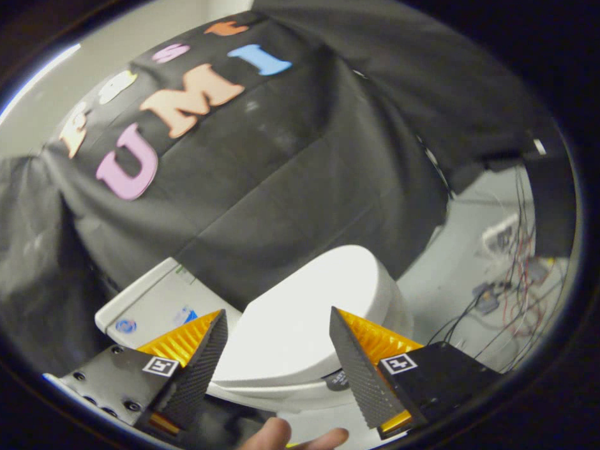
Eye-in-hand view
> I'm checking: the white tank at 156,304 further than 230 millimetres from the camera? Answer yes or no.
Yes
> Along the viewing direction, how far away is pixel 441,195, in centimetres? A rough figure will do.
85 centimetres.
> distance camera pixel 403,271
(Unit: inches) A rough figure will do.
Somewhere near 30 inches.
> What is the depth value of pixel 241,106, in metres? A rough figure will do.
0.69 metres or so.
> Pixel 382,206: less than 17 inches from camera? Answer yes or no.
No
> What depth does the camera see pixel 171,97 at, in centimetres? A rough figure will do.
Maybe 59 centimetres.
